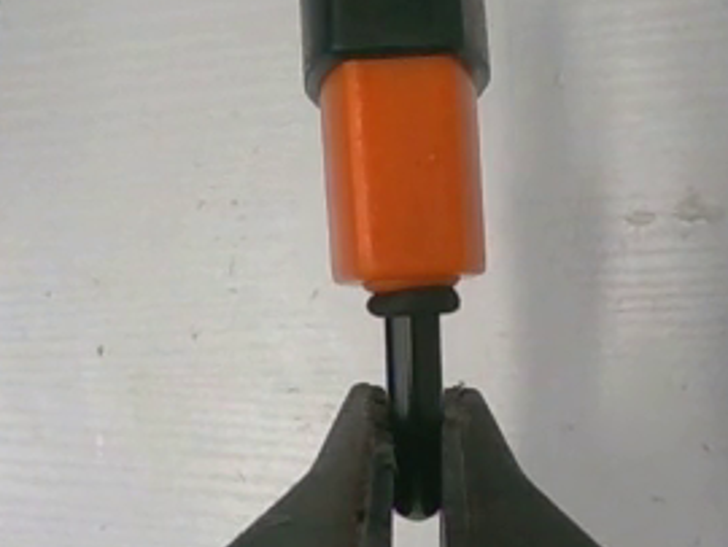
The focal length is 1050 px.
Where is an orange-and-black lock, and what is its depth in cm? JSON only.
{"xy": [403, 160], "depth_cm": 11.9}
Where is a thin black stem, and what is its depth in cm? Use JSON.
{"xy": [416, 416], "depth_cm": 12.7}
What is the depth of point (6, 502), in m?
0.297
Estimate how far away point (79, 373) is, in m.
0.295
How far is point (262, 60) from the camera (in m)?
0.289
